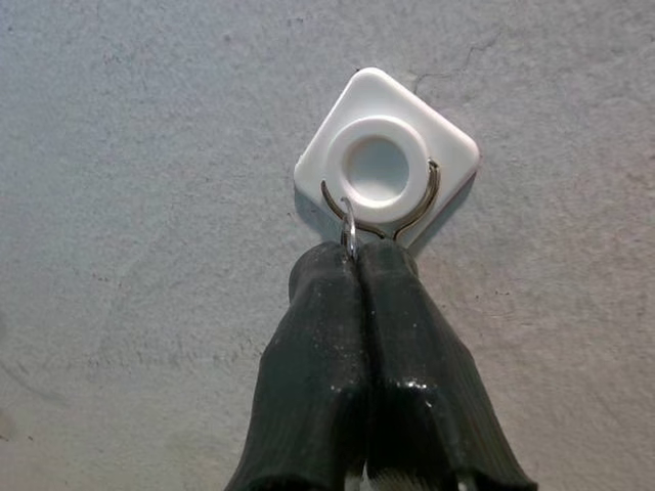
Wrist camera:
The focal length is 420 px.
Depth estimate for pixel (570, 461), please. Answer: 12.1 cm
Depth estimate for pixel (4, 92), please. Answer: 14.8 cm
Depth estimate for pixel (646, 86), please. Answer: 9.0 cm
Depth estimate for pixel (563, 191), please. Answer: 10.1 cm
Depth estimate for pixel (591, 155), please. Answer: 9.7 cm
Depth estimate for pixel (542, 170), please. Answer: 10.2 cm
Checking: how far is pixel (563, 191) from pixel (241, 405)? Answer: 13.6 cm
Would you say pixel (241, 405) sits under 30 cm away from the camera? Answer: Yep
